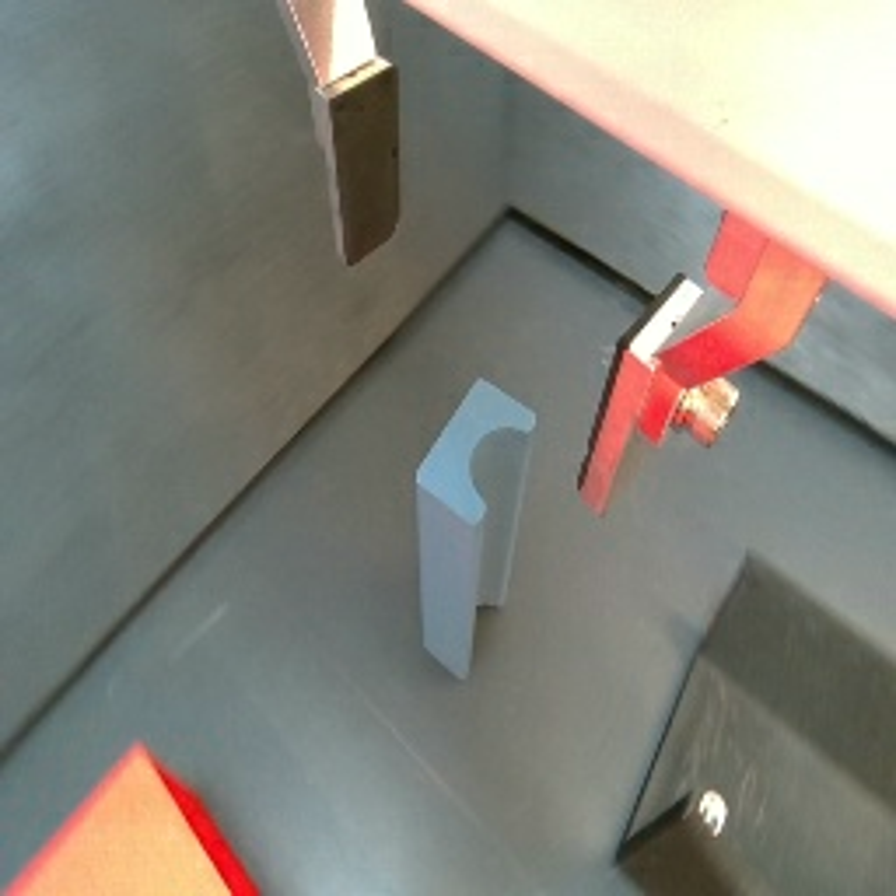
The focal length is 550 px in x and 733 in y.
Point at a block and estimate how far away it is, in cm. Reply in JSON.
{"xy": [470, 488], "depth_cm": 16.7}
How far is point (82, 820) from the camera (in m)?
0.17
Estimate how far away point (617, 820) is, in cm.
21.6
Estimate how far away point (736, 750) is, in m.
0.22
